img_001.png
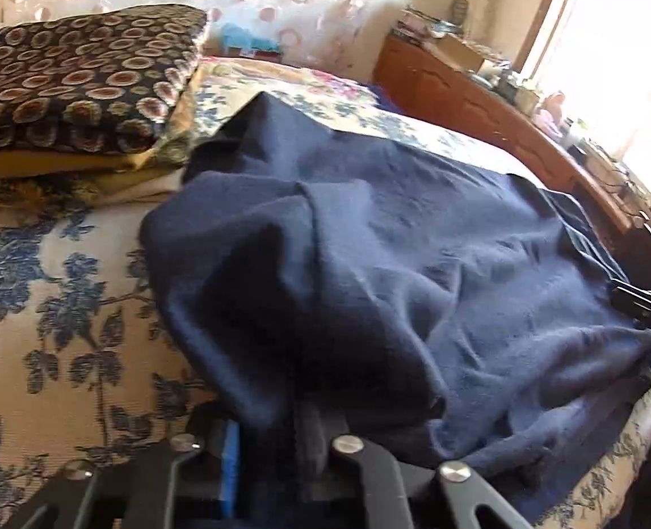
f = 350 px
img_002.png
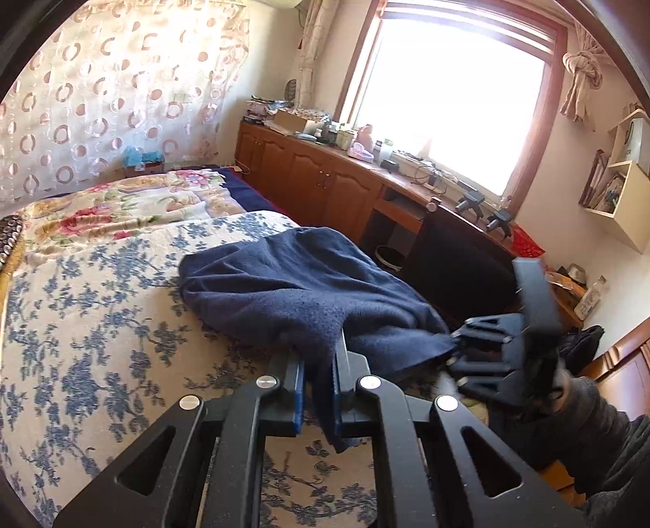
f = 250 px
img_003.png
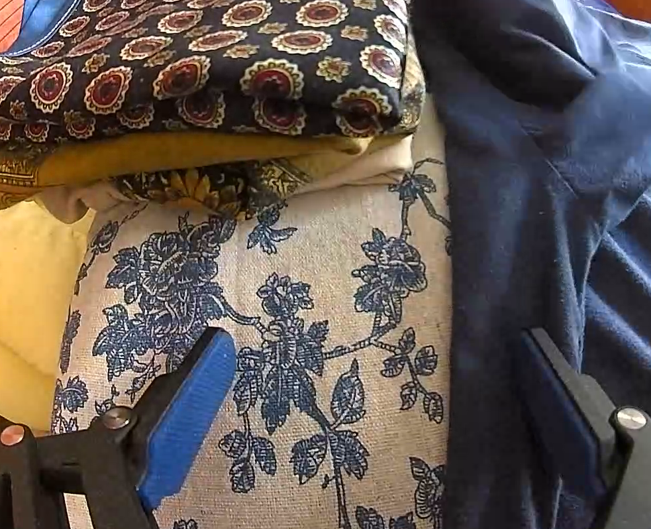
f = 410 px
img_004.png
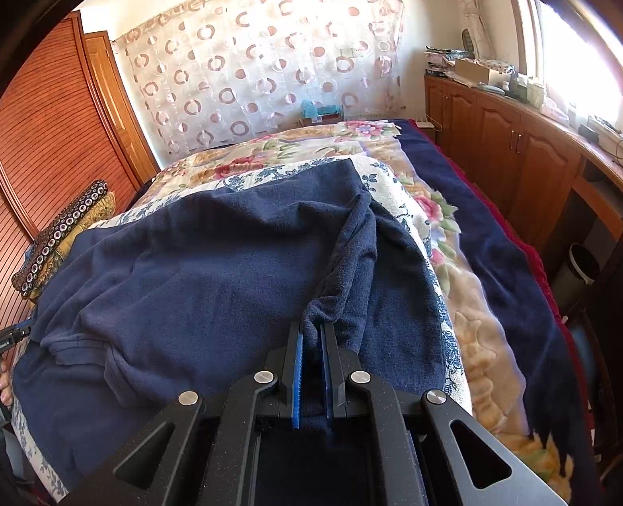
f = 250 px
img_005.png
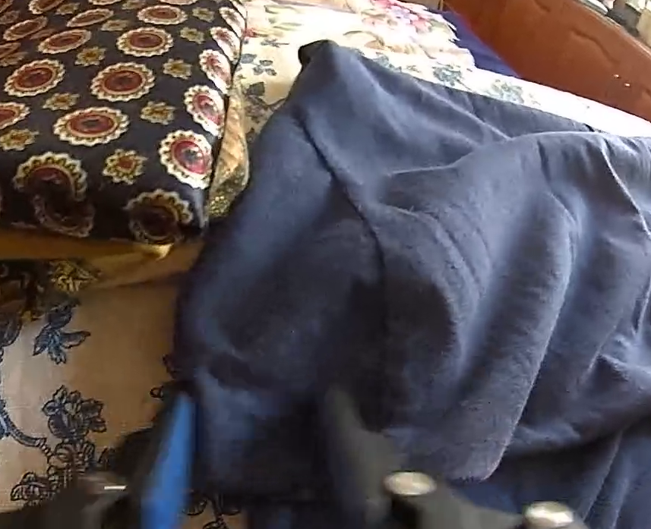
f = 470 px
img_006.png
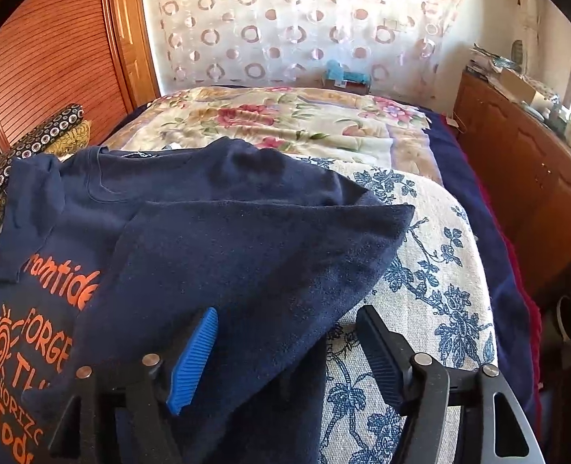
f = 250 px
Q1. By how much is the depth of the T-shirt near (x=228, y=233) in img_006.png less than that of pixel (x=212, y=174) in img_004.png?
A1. 1005 mm.

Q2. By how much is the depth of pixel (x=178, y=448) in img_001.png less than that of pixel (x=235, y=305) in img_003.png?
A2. 61 mm.

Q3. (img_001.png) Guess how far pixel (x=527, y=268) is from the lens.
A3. 237 mm.

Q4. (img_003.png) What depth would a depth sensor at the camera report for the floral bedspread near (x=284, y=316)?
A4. 128 mm.

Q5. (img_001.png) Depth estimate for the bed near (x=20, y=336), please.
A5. 95 mm.

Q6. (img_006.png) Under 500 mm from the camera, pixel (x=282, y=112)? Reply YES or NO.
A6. NO.

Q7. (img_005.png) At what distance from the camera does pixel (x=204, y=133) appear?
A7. 101 mm.

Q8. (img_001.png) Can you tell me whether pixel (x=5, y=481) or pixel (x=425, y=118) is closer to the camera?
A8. Pixel (x=5, y=481).

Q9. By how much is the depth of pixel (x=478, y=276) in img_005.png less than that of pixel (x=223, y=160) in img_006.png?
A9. 61 mm.

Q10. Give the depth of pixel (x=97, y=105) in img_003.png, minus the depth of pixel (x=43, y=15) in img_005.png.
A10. -25 mm.

